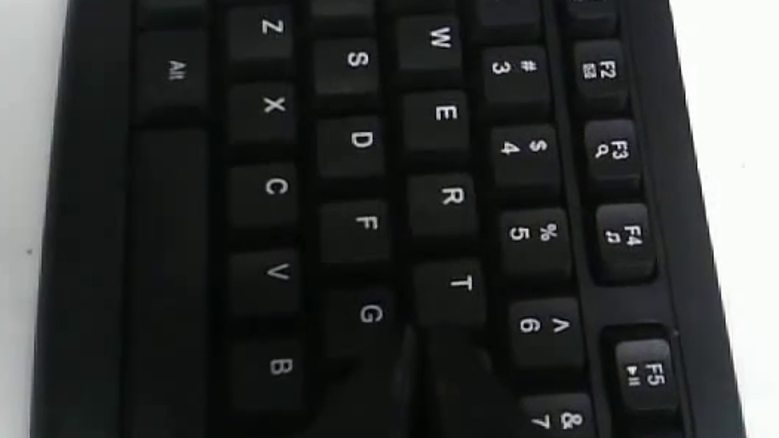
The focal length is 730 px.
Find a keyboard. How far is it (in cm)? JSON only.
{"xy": [361, 112], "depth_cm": 16.2}
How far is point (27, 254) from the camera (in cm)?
17.2
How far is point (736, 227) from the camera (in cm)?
17.8
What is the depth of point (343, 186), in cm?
15.7
